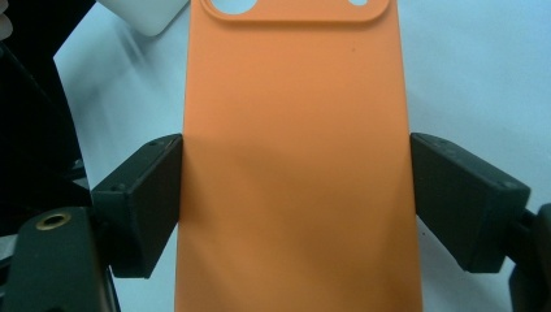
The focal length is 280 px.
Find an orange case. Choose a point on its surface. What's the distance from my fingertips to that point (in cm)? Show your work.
Where the fingertips would meet: at (297, 172), depth ≈ 11.2 cm
Orange case: at (296, 237), depth ≈ 8.7 cm
Ahead = object depth − fingertip depth = 8.7 − 11.2 = -2.5 cm
Right of the fingertips ≈ -0.2 cm
Down from the fingertips ≈ 1.9 cm
Distance = √(ahead² + right² + down²) = √((-2.5)² + (-0.2)² + 1.9²) = 3.1 cm
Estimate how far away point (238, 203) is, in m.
0.09
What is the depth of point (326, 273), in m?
0.09
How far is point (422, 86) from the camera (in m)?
0.15
